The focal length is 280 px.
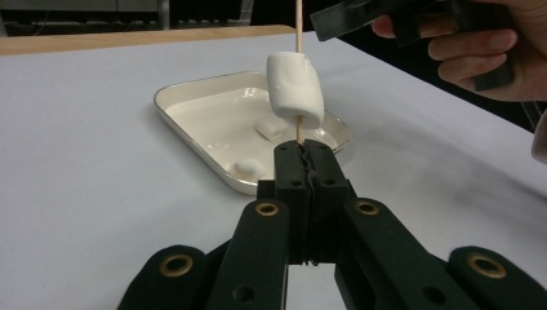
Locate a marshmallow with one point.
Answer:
[294,89]

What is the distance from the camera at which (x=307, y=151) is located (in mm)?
101

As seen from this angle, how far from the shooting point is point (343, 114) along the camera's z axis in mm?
347

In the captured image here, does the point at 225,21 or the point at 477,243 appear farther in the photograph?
the point at 225,21

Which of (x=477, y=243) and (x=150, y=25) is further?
(x=150, y=25)

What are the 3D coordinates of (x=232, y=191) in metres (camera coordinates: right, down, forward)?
(-0.029, 0.028, 0.210)

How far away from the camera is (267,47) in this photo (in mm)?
469

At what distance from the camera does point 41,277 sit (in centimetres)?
13.8

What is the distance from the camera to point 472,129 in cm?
40.8

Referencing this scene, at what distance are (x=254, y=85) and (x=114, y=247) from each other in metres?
0.235

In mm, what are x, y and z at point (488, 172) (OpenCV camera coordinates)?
(252, 21, 323)

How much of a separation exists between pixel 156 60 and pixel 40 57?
0.373 feet

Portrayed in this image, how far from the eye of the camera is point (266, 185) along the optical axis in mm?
90

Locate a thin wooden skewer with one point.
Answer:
[298,25]

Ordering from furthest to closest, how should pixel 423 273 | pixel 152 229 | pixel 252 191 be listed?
pixel 252 191
pixel 152 229
pixel 423 273

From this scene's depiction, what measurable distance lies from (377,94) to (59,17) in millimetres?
1747

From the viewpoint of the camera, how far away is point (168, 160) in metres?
0.219

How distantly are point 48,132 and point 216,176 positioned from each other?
0.132 meters

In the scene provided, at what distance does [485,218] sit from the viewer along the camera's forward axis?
0.257m
